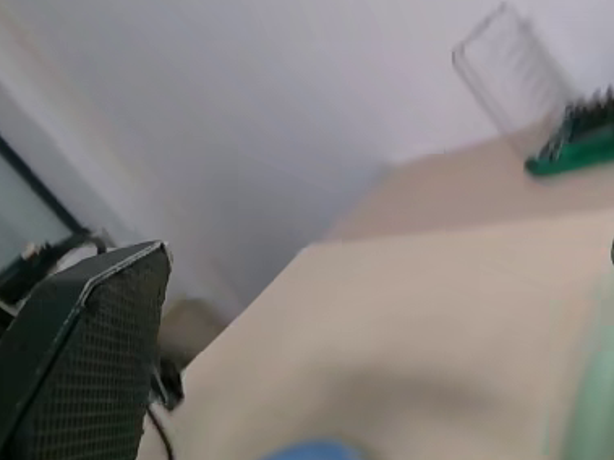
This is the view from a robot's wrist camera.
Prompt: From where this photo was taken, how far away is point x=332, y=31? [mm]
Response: 865 millimeters

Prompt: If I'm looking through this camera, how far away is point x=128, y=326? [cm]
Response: 8.5 centimeters

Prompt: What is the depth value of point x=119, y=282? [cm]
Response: 8.3 centimeters

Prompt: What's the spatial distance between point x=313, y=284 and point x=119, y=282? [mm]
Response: 726 millimeters

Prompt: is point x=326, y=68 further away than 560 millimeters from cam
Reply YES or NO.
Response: YES

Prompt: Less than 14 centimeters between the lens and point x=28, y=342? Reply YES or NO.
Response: YES

